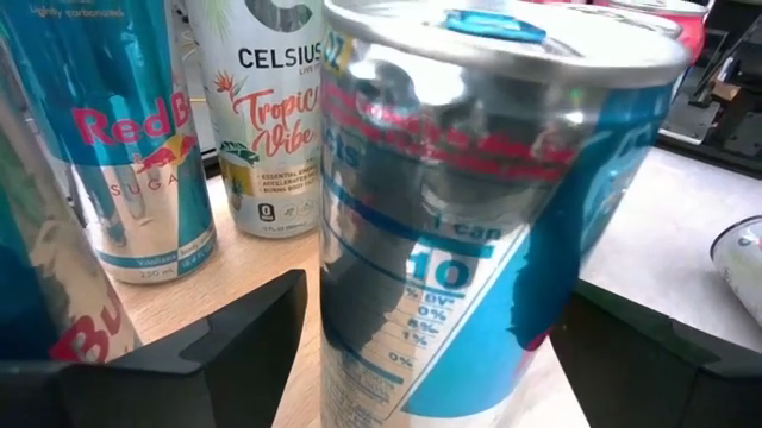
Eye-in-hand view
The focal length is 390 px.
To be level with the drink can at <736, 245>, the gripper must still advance 5.5 in.
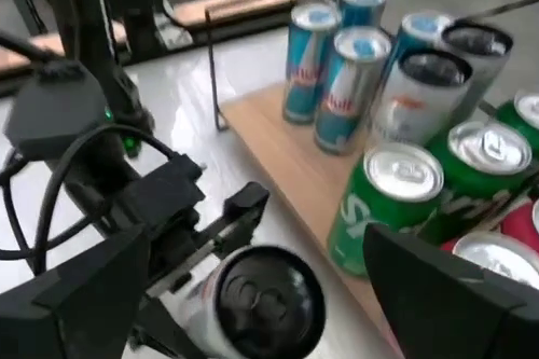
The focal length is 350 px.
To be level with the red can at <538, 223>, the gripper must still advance 4.1 in.
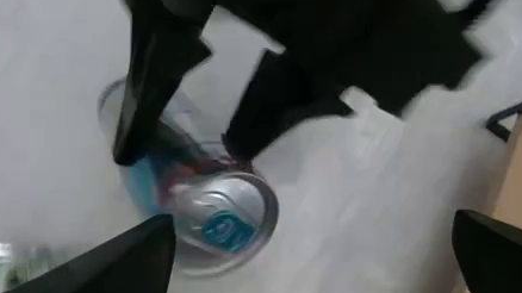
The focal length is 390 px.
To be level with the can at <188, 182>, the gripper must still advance 2.2 in.
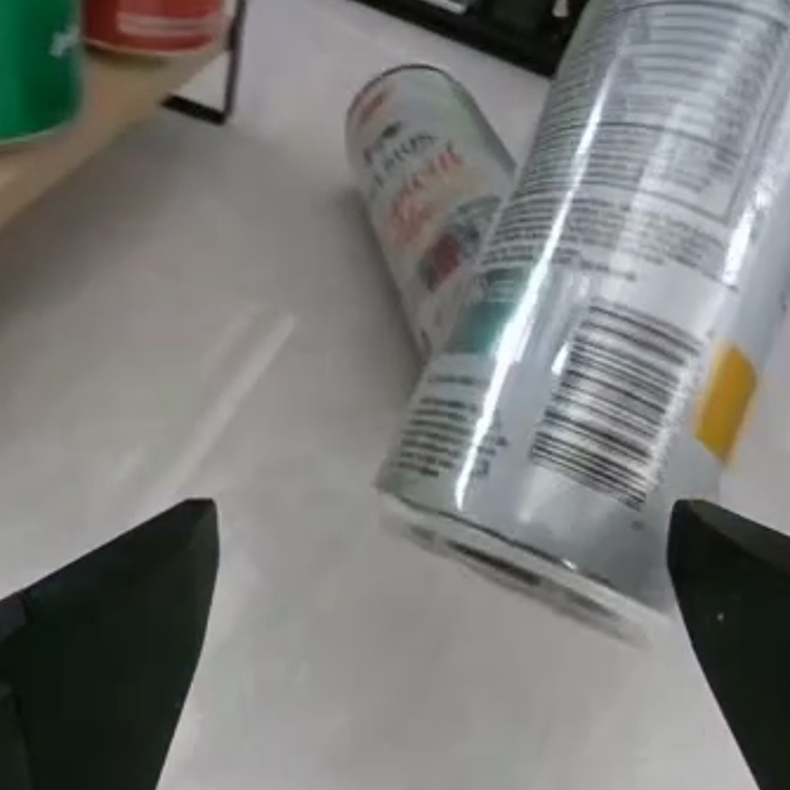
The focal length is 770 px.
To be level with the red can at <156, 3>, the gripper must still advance 7.1 in.
